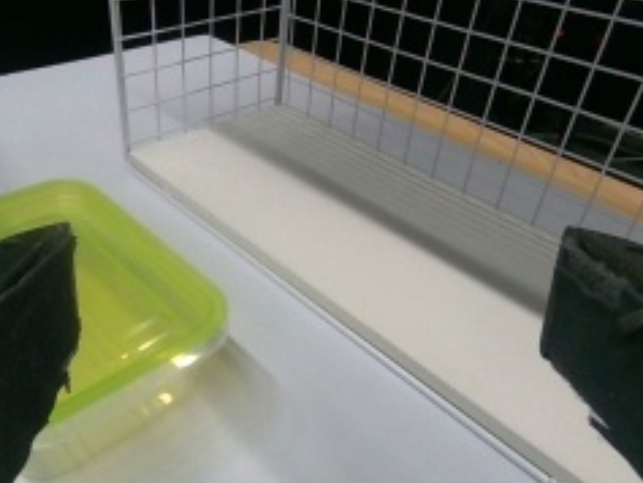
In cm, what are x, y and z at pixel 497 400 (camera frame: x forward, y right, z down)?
(27.3, 7.7, 7.0)

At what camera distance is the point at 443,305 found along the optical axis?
32.1 centimetres

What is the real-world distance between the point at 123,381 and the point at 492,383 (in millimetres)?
165

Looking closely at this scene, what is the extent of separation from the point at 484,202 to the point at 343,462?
23.3 centimetres

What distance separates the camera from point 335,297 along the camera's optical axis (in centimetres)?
31.6

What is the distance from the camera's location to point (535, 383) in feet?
0.933

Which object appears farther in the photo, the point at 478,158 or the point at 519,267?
the point at 478,158

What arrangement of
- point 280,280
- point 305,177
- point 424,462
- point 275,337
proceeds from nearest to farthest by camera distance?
1. point 424,462
2. point 275,337
3. point 280,280
4. point 305,177

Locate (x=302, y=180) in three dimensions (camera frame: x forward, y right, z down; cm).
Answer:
(41.0, -1.4, -4.2)

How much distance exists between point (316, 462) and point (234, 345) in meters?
0.074

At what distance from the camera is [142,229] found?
29.2 centimetres

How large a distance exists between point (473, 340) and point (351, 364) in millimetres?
61

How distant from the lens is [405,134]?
50.0cm

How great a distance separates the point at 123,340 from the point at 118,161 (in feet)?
0.669

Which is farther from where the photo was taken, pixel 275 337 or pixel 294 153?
pixel 294 153

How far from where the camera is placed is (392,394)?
287mm

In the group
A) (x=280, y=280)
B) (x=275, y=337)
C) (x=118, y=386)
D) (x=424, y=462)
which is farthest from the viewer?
(x=280, y=280)

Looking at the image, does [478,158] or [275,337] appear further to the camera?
[478,158]

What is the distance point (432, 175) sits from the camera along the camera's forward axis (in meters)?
0.438

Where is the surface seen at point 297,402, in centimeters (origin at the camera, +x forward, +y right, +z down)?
(27.5, -1.2, 7.5)

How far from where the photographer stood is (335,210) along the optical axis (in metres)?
0.384

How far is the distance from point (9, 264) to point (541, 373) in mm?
266

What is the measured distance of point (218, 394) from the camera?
27.2 cm
